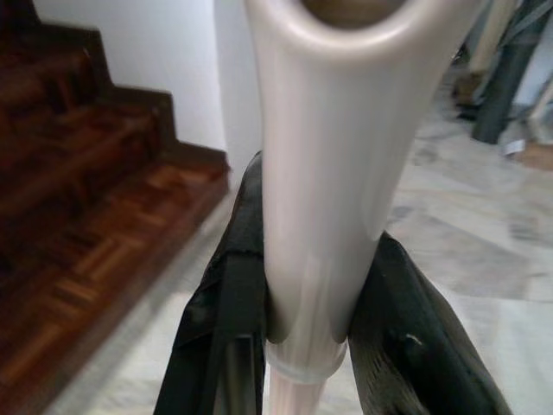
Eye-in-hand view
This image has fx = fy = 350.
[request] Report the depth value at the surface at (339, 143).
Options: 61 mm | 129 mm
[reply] 61 mm
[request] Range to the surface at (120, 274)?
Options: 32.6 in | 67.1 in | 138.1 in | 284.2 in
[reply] 32.6 in
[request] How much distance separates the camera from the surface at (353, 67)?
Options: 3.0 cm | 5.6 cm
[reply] 5.6 cm
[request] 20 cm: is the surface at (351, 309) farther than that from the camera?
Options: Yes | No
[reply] No
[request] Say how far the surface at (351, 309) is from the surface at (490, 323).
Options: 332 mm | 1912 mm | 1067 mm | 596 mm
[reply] 1067 mm
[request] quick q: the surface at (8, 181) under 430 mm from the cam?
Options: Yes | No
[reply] No
